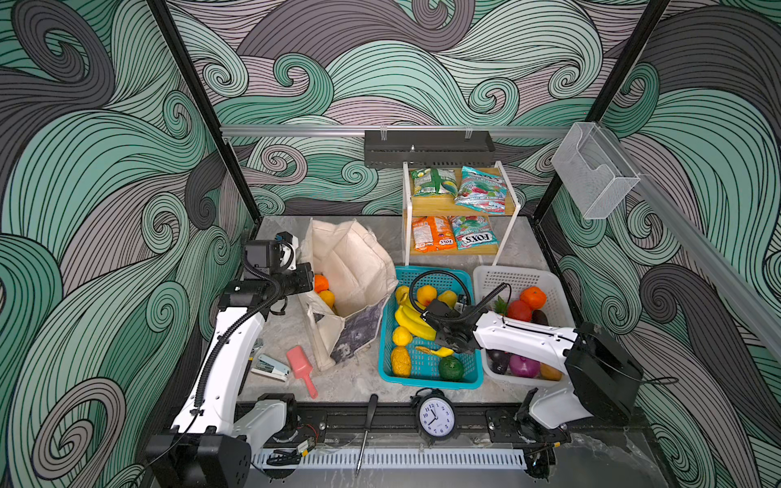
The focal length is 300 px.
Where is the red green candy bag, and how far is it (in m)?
(480, 191), 0.782 m
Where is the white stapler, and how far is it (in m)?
(267, 366), 0.832 m
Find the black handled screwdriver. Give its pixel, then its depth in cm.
(374, 398), 78.0 cm
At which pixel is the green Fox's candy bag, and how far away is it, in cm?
(470, 231), 93.3 cm
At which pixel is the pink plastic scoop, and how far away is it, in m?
(302, 364), 0.830 m
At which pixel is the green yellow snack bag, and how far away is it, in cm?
(430, 180), 79.7 cm
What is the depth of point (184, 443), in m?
0.418
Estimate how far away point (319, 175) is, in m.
1.133
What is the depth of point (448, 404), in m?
0.752
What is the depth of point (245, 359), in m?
0.467
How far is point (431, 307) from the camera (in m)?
0.696
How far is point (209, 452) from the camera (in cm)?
36.2
